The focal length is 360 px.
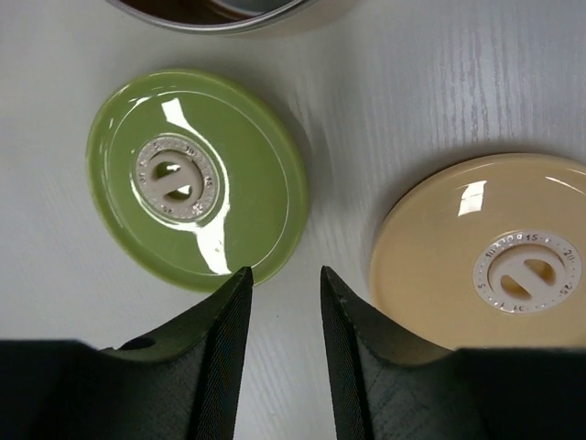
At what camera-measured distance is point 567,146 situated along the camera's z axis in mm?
143

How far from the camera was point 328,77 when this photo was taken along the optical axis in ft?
0.500

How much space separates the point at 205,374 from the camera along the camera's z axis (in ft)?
0.215

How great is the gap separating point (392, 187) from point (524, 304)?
82mm

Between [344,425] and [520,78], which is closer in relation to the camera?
[344,425]

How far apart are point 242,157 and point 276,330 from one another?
109 millimetres

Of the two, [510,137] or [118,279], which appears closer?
[510,137]

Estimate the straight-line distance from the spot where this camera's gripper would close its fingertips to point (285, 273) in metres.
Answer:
0.050

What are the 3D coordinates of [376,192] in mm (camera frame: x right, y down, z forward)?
(39, -14, 169)

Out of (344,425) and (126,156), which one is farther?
(126,156)

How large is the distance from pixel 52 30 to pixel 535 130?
222mm

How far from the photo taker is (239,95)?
15.4 centimetres

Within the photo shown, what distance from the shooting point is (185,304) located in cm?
22.5

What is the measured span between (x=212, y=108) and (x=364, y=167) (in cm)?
7.3

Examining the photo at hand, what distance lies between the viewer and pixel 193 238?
0.193m

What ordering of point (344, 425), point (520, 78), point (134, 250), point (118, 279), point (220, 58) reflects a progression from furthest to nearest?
1. point (118, 279)
2. point (134, 250)
3. point (220, 58)
4. point (520, 78)
5. point (344, 425)

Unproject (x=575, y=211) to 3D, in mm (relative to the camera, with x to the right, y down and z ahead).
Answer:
(114, -5, 143)

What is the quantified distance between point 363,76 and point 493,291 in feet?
0.376

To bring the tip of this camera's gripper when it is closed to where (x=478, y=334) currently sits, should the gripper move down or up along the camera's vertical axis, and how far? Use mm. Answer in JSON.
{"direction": "down", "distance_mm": 35}

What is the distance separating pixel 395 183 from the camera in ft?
0.541

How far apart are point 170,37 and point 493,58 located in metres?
0.136

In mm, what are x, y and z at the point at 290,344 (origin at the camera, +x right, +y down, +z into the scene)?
(-1, 74, 220)

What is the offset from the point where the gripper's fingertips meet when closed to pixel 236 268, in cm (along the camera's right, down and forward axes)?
(-2.7, 0.4, 4.6)

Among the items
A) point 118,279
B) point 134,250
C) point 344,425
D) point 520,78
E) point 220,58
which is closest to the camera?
point 344,425

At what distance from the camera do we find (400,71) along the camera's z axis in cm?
14.5

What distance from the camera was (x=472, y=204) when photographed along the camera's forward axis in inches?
5.97

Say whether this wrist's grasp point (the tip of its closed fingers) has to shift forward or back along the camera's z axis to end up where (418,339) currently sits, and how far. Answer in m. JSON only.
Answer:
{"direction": "back", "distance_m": 0.070}
